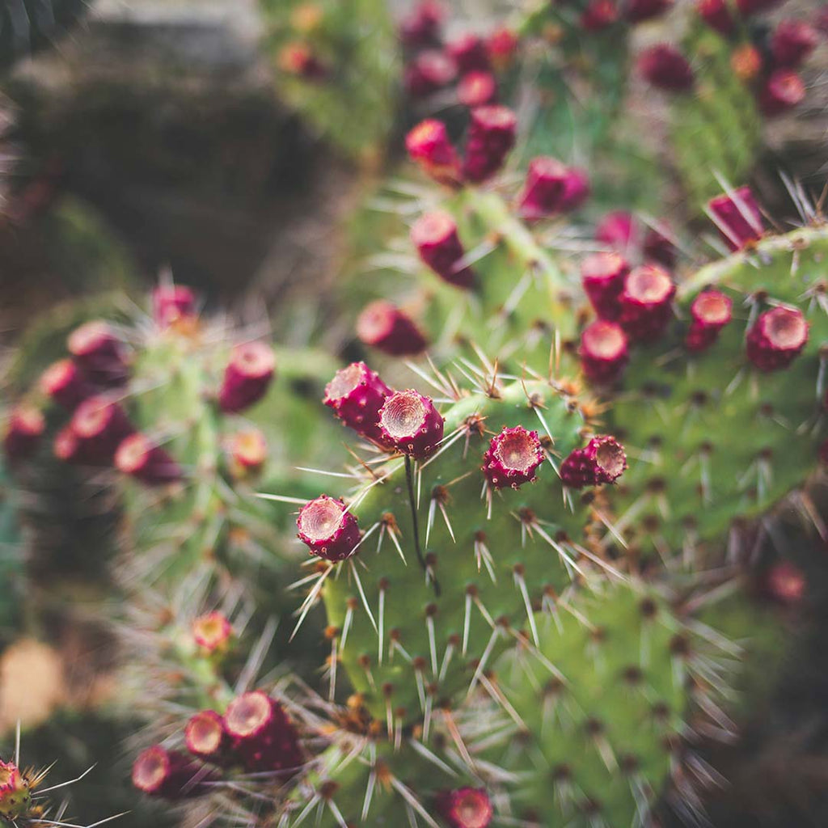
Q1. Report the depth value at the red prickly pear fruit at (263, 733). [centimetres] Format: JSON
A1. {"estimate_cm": 52.3}

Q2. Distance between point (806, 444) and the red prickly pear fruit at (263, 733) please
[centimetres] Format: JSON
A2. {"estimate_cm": 32.4}

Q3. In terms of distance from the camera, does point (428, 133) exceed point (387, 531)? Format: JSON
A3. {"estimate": true}

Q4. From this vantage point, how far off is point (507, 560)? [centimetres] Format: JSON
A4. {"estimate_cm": 52.7}

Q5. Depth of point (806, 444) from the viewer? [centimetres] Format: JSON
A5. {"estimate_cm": 60.4}

